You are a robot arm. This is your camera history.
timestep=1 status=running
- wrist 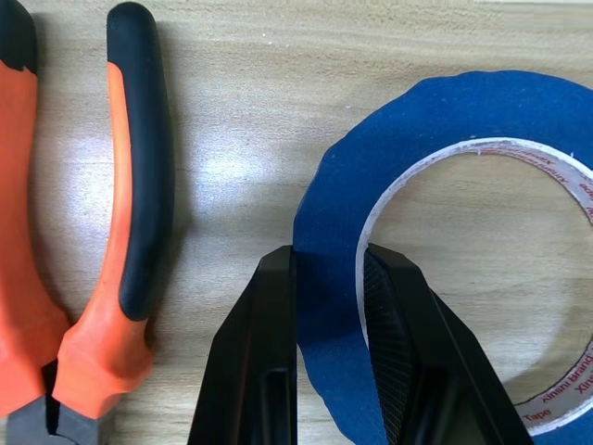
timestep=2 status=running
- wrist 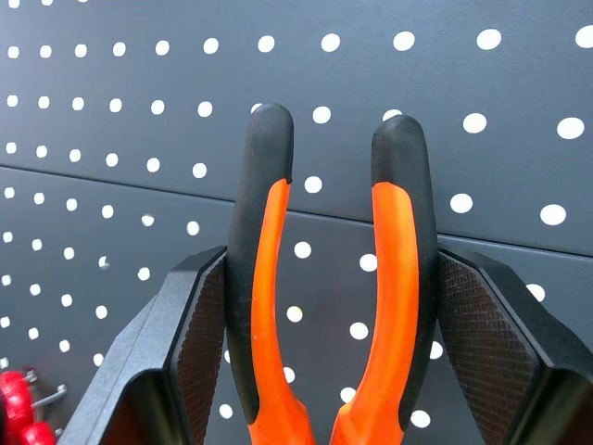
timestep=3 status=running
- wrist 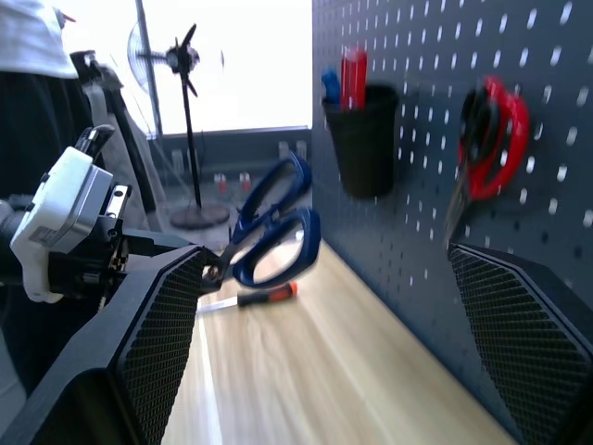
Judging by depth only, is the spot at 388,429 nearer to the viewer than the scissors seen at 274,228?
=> No.
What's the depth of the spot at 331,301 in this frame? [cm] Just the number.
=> 51.0
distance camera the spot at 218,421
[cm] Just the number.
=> 33.9
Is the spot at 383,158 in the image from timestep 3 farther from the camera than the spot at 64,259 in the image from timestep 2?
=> Yes.
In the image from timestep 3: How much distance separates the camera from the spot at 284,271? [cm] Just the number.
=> 18.9
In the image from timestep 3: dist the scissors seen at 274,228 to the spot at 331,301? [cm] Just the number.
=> 33.0
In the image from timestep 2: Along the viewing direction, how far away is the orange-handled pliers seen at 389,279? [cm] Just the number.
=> 8.3
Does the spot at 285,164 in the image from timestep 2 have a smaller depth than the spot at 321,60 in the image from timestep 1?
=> Yes.
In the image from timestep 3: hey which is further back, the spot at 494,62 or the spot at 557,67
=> spot at 494,62
